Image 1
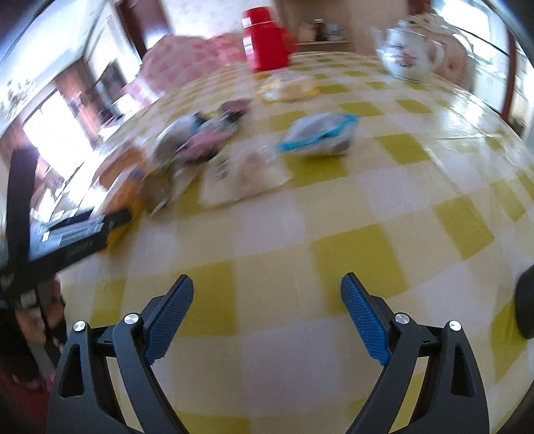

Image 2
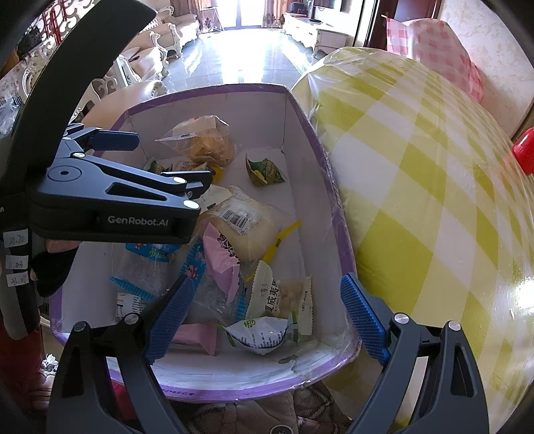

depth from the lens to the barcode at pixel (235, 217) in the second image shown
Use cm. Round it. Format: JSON {"result_cm": 21}
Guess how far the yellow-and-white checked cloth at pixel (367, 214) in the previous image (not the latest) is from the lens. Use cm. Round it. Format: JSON {"result_cm": 15}
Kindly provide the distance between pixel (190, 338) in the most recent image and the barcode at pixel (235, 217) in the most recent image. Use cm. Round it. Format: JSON {"result_cm": 14}
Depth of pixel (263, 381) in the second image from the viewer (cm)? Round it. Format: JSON {"result_cm": 10}
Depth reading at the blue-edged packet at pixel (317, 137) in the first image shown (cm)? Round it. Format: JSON {"result_cm": 17}
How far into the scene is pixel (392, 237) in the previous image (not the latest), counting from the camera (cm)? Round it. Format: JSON {"result_cm": 13}
